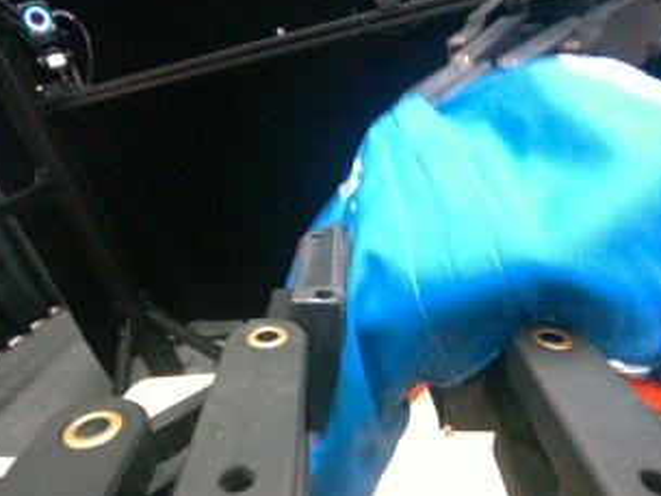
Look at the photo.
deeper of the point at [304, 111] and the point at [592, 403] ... The point at [304, 111]
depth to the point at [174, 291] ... 1.73 m
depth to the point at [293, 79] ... 1.21 m
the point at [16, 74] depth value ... 1.09 m
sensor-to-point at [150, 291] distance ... 1.73 m
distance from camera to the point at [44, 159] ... 1.22 m
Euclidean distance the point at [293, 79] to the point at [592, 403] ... 1.24 m
